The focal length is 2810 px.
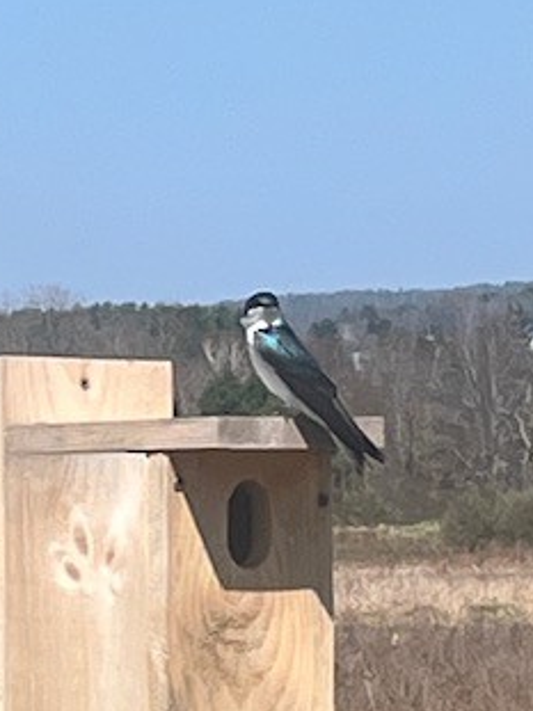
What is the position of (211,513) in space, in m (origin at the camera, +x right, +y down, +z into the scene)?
(-0.06, 0.18, 3.17)

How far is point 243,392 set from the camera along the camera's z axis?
265 inches

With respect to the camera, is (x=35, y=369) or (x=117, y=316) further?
(x=117, y=316)

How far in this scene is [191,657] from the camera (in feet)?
10.2

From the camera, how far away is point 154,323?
72.2 metres

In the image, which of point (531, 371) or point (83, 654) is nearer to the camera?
point (83, 654)

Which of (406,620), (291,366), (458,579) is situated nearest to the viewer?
(291,366)

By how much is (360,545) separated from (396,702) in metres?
31.1

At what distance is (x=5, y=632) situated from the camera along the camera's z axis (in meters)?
3.09

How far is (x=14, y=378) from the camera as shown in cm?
309

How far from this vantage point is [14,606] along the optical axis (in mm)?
3093

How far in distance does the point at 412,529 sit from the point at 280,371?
44.3 metres

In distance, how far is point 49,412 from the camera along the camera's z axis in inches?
123

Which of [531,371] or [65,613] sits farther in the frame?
[531,371]

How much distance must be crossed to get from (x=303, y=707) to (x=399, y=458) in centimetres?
5862

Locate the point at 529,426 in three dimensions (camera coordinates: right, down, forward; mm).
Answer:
(7145, 1928, 76313)

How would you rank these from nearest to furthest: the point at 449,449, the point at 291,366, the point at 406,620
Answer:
the point at 291,366 < the point at 406,620 < the point at 449,449

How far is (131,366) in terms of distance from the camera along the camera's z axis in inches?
127

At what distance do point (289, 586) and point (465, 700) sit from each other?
29.3 ft

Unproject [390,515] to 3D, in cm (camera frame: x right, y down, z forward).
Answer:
(221, 287, 5024)

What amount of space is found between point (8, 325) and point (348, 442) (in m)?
65.2

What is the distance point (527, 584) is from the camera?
31.6m

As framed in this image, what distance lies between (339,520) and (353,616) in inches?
966
